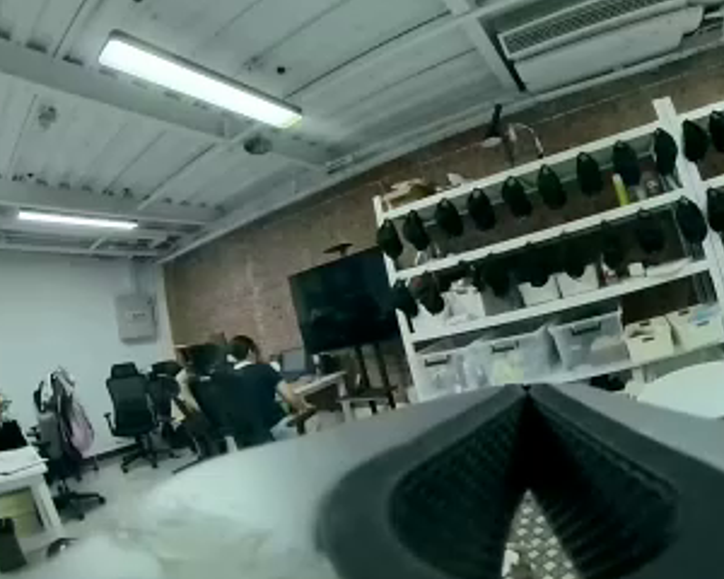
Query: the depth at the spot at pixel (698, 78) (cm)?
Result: around 151 centimeters
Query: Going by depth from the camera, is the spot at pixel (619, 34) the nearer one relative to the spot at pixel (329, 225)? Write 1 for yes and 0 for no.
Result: 1
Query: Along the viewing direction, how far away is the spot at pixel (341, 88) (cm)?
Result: around 255 centimeters
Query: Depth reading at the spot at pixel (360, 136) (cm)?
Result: around 339 centimeters
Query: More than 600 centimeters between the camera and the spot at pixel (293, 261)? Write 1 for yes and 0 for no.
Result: 0
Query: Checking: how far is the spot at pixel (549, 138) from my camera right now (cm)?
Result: around 230 centimeters
